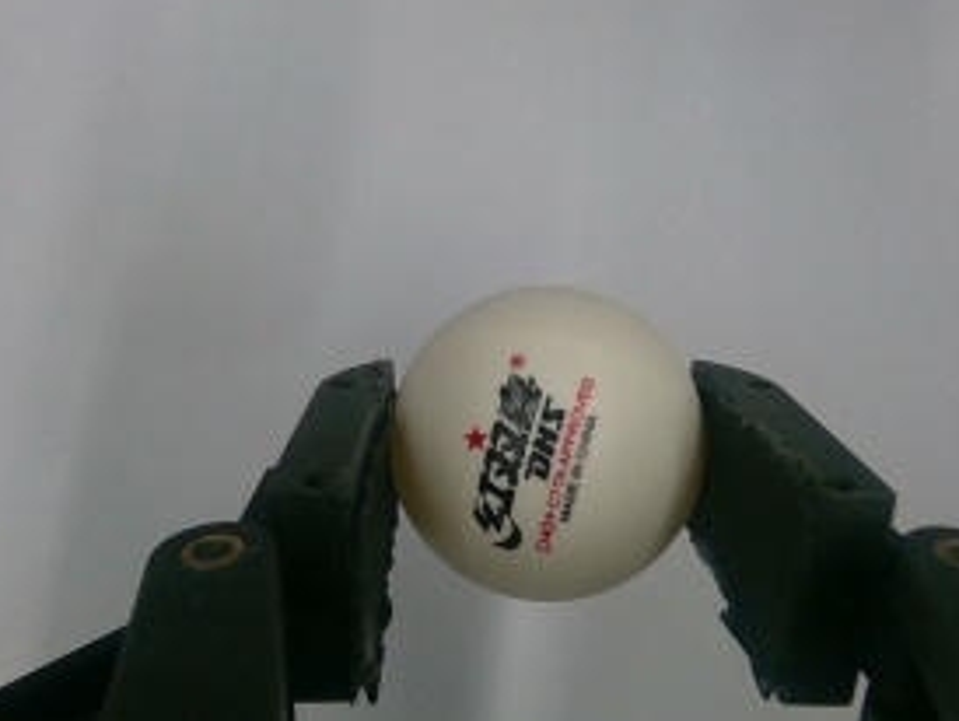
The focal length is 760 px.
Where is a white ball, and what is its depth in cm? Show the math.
Position in the image: (544, 407)
Opposite edges: (547, 288), (547, 600)
Size in the image = 600 - 288 = 312 px
True size ≈ 3.2 cm
Distance = focal length · true size / size in the image = 760 · 3.2 / 312 = 7.8 cm
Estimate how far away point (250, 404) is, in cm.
19.0
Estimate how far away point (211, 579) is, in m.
0.064
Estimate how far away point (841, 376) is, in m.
0.180
